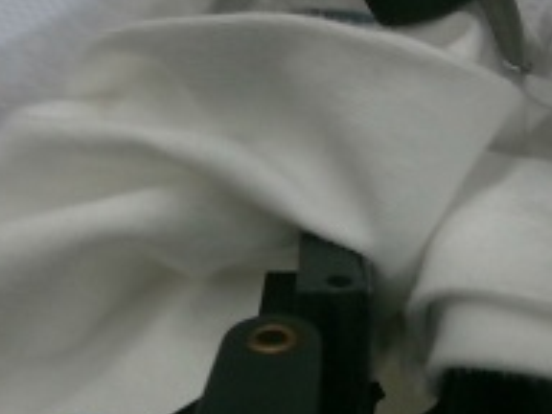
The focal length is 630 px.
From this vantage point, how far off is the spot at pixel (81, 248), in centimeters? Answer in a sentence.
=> The z-distance from the camera to the spot at pixel (81, 248) is 11.0cm.
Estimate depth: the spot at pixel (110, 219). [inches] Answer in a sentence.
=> The distance between the lens and the spot at pixel (110, 219) is 4.2in.
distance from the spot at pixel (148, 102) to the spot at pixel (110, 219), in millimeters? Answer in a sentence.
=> The distance separating the spot at pixel (148, 102) and the spot at pixel (110, 219) is roughly 22mm.
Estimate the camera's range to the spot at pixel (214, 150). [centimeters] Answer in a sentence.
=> Measured from the camera, the spot at pixel (214, 150) is 9.7cm away.
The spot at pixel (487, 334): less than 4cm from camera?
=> no
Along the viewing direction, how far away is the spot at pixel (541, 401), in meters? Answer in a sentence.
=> The spot at pixel (541, 401) lies at roughly 0.064m from the camera.
